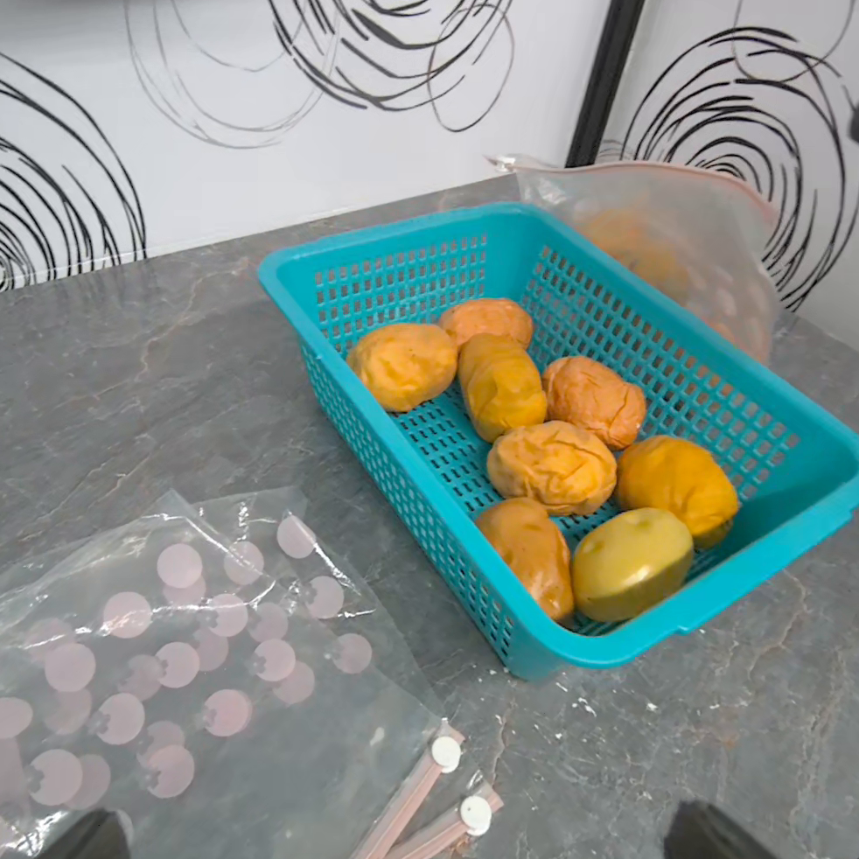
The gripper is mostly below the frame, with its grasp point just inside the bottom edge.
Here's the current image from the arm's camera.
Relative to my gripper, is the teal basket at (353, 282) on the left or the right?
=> The answer is left.
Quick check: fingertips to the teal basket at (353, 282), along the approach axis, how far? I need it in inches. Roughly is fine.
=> 17 in from the fingertips.
